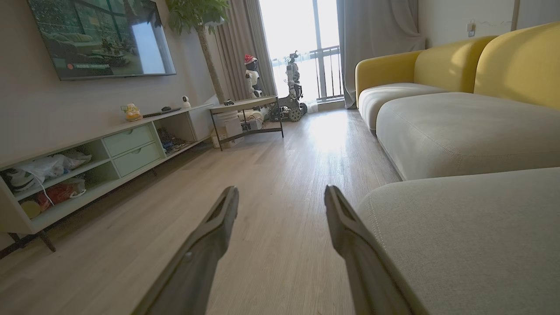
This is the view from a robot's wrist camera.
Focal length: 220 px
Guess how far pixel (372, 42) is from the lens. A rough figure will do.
Maybe 311 cm.
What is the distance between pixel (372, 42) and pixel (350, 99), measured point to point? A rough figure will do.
Approximately 84 cm.
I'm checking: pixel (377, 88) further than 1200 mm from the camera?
Yep.
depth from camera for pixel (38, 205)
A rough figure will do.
113 cm or so.
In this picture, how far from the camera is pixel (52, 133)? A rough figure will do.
The depth is 141 cm.
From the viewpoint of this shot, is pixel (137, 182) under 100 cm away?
Nope.
